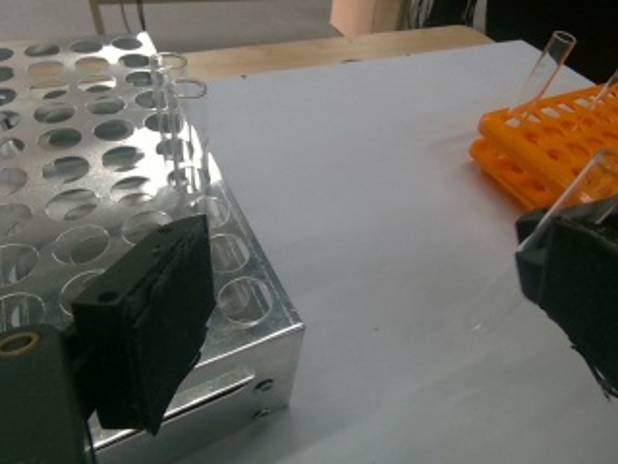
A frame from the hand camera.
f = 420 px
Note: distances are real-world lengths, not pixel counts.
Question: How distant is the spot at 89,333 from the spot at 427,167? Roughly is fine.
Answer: Roughly 0.31 meters.

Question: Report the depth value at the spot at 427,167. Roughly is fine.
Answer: Roughly 0.34 meters.

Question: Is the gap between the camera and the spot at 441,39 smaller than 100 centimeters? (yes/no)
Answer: Yes.

